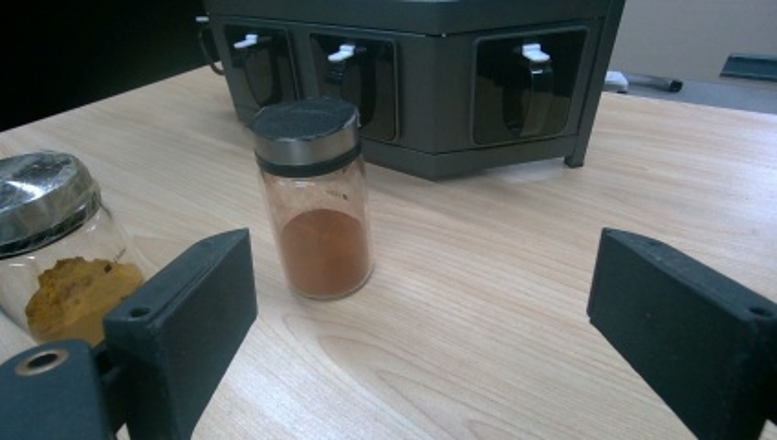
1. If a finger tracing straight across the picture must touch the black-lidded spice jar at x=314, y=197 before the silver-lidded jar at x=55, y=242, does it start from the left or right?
Right.
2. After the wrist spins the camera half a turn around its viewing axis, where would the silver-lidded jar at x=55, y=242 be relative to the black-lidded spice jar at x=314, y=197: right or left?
Right.
